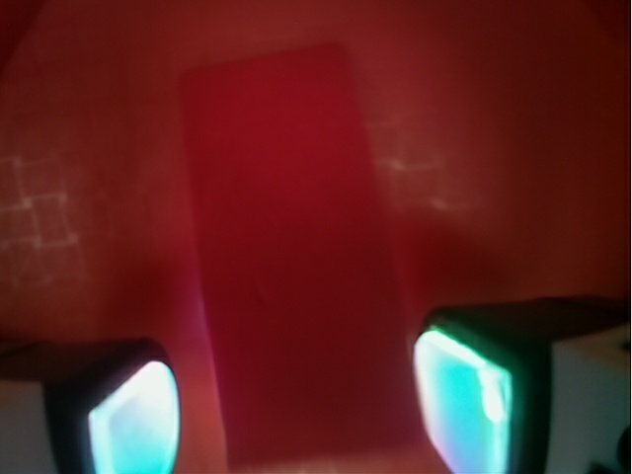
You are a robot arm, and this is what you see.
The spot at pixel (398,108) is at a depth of 81 mm.
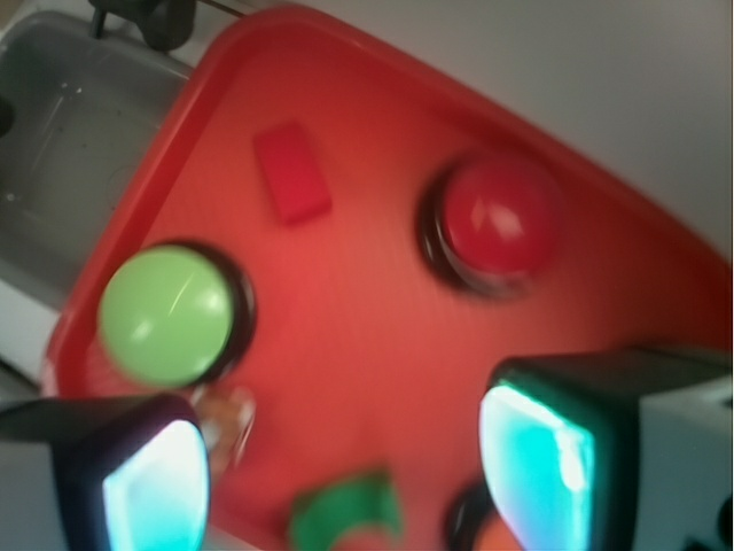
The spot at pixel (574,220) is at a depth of 230 mm.
